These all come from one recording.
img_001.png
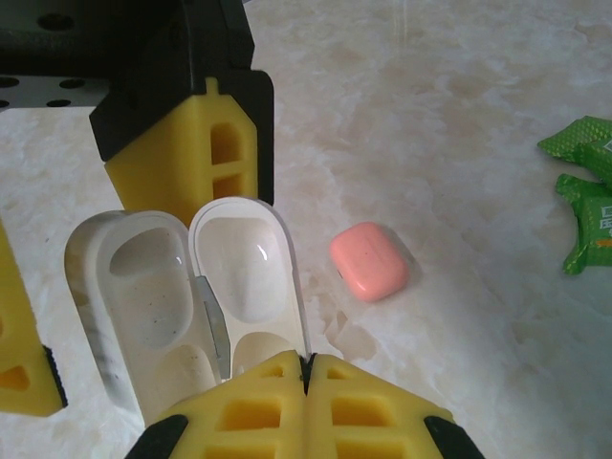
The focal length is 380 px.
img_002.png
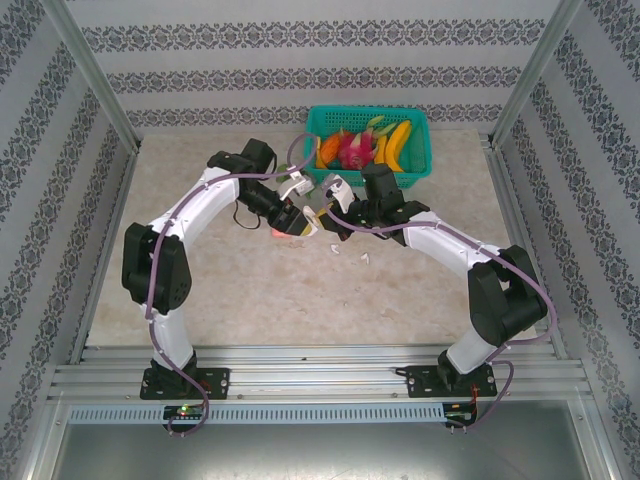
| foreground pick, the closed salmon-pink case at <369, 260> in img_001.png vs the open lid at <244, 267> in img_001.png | the open lid |
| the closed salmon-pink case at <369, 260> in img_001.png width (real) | 4.2 centimetres |
